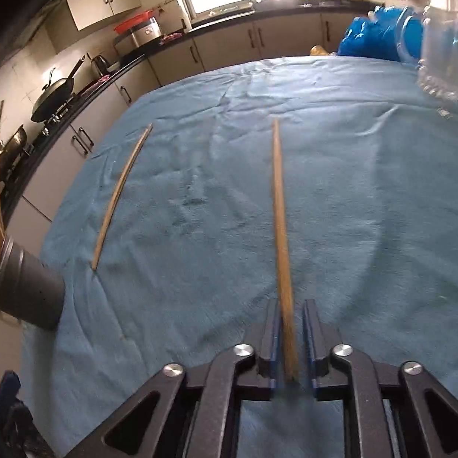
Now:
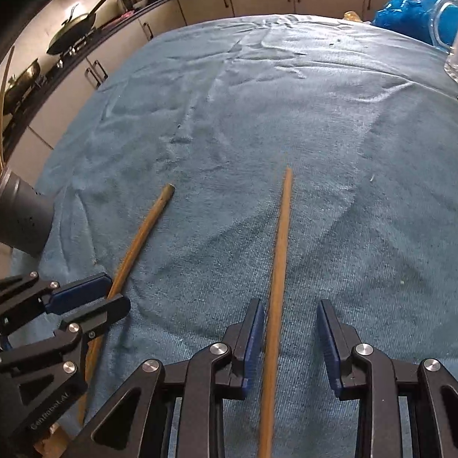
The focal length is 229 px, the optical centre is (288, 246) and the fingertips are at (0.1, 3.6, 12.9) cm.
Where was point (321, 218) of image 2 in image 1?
[357, 256]
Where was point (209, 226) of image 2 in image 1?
[249, 286]
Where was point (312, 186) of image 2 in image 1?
[340, 228]
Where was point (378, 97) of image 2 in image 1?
[373, 128]
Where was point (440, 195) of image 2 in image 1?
[452, 208]
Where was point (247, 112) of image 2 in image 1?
[255, 164]
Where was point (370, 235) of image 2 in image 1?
[405, 262]
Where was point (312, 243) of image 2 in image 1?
[355, 281]
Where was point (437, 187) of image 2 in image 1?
[448, 201]
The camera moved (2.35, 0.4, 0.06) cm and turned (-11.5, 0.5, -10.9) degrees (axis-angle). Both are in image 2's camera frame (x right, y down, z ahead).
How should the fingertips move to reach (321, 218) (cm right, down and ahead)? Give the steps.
In image 1: (357, 256)
Lens distortion: small
Corrected for the turn = (357, 256) rotated by (11.5, -0.5, 10.9) degrees = (356, 223)
Disparity in x = 356 - 321 = 35 px
Pixels from centre = 356 - 288 = 68 px
Depth = (focal length × move right - pixels from centre × move ahead) / disparity = (229 × 2.35 - 68 × 0.06) / 35 = (538.15 - 4.08) / 35 = 534.07 / 35 = 15.3 cm
Right of the camera = (x - centre x) × depth / focal length = (321 - 288) × 15.3 / 229 = 2.2 cm
Down from the camera = (y - centre y) × depth / focal length = (218 - 246) × 15.3 / 229 = -1.9 cm
Offset = (right, down, depth) - fingertips = (2.2, -1.9, 15.3) - (0.1, 3.6, 12.9) = (2.1, -5.5, 2.4) cm
Between the fingers? no
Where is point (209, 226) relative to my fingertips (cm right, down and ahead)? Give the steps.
In image 1: (249, 286)
Lens distortion: small
Corrected for the turn = (249, 286) rotated by (11.5, -0.5, 10.9) degrees = (245, 232)
Disparity in x = 245 - 209 = 36 px
Pixels from centre = 245 - 288 = -43 px
Depth = (focal length × move right - pixels from centre × move ahead) / disparity = (229 × 2.35 - (-43) × 0.06) / 36 = (538.15 - (-2.58)) / 36 = 540.73 / 36 = 15.0 cm
Right of the camera ≈ -5.4 cm
Down from the camera ≈ -1.4 cm
Offset = (right, down, depth) - fingertips = (-5.4, -1.4, 15.0) - (0.1, 3.6, 12.9) = (-5.5, -5.0, 2.1) cm
Between the fingers? no
